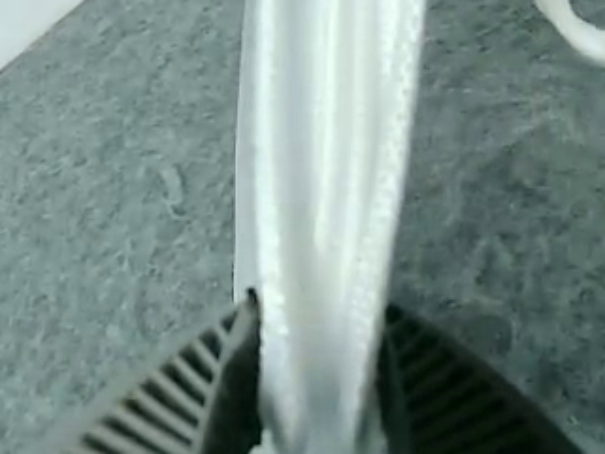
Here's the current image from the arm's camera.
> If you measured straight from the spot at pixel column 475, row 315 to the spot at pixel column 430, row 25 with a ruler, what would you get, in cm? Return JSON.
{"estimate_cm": 10.5}
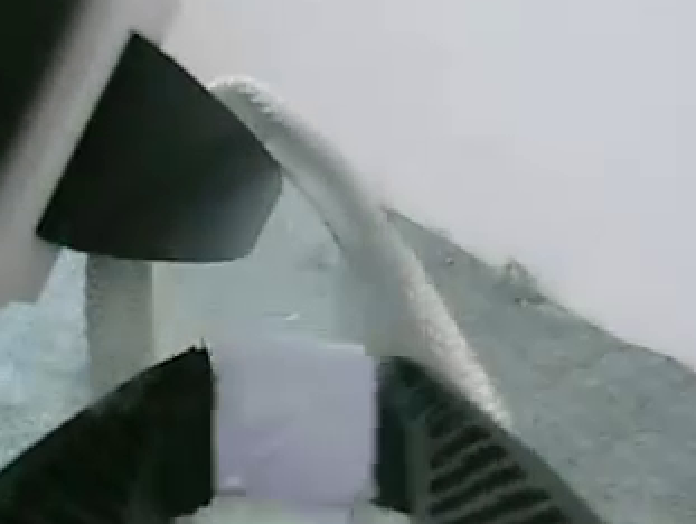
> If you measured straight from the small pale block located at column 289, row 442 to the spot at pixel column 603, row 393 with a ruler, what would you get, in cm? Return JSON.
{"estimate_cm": 35.4}
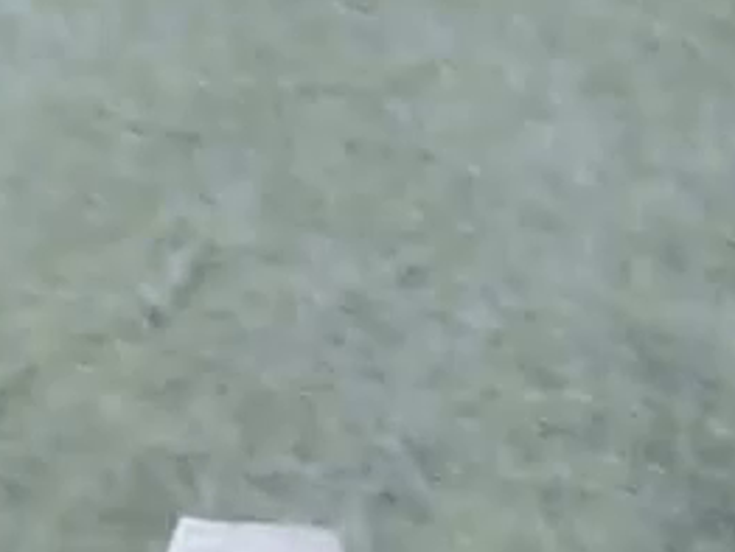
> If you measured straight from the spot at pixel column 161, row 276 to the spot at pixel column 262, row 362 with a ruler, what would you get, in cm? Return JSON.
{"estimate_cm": 4.8}
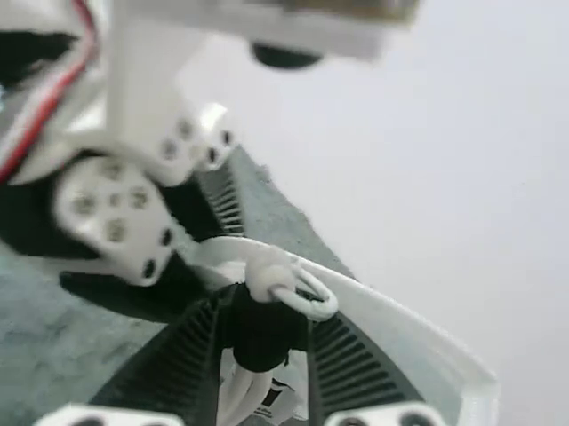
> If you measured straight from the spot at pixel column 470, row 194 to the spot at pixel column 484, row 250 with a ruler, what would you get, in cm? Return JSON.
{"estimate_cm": 6.5}
